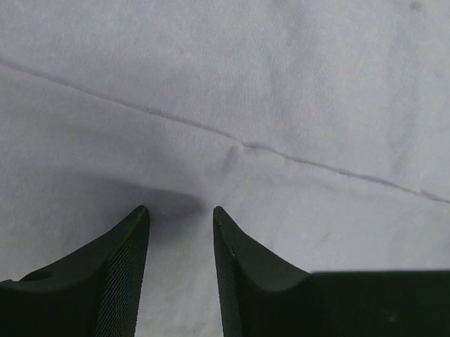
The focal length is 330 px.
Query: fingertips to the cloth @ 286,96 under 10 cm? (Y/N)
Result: Y.
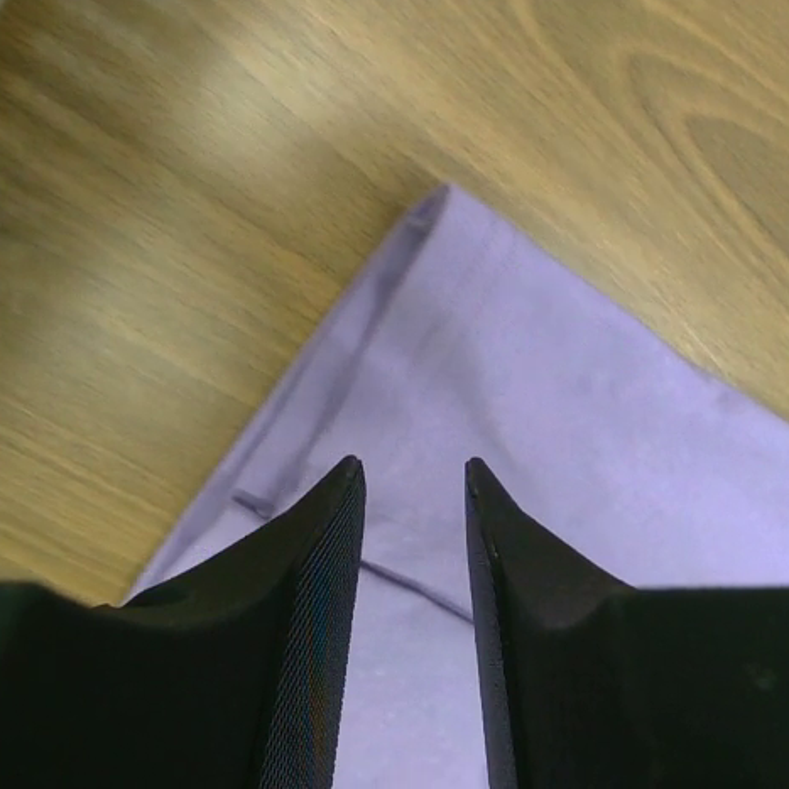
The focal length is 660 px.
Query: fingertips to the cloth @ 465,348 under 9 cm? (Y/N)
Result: Y.
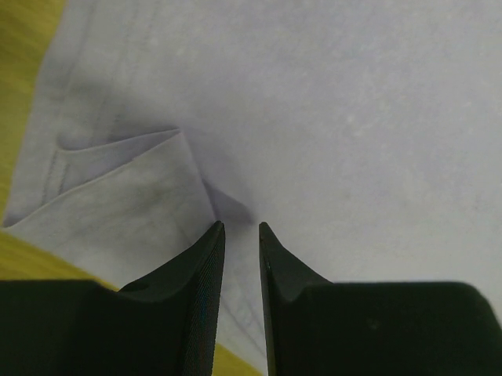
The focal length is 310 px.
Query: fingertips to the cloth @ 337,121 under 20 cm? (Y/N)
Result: Y.
